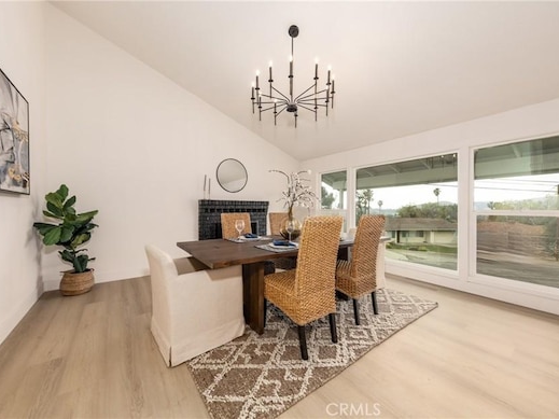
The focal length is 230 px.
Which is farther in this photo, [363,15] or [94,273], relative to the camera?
[94,273]

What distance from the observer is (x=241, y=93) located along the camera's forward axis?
12.0ft

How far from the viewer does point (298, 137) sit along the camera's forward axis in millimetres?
4578

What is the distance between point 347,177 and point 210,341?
12.9 ft

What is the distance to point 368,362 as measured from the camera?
5.66 feet

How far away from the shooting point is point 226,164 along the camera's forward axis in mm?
4379

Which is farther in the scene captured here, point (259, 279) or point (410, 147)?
point (410, 147)

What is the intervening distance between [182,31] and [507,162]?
431 centimetres

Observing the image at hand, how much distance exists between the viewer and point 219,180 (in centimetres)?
428

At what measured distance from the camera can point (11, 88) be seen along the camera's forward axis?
1.82 meters

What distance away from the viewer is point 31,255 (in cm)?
239

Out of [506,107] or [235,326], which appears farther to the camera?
[506,107]

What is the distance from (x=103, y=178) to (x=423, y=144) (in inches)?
186

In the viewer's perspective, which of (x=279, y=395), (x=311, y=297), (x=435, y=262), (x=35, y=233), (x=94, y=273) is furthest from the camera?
(x=435, y=262)

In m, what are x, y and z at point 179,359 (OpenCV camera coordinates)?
(-0.71, 1.05, 1.57)

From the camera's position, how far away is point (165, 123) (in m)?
3.70

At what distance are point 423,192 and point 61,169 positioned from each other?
207 inches

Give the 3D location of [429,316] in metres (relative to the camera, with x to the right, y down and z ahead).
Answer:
(1.52, 1.09, 2.49)

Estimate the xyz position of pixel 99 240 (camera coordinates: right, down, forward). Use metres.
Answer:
(-2.64, 0.45, 3.18)

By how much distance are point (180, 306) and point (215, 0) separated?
299cm

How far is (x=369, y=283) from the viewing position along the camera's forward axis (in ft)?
7.47

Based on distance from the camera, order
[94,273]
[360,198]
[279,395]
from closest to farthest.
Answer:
[279,395] → [94,273] → [360,198]

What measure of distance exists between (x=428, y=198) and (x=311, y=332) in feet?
9.50
